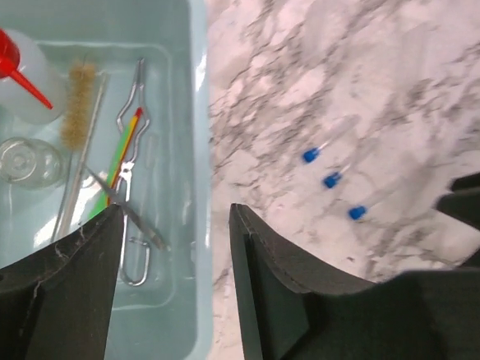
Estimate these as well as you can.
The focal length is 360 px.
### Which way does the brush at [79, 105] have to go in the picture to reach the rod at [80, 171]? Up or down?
down

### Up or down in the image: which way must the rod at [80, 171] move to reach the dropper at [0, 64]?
up

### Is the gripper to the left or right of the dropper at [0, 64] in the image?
right

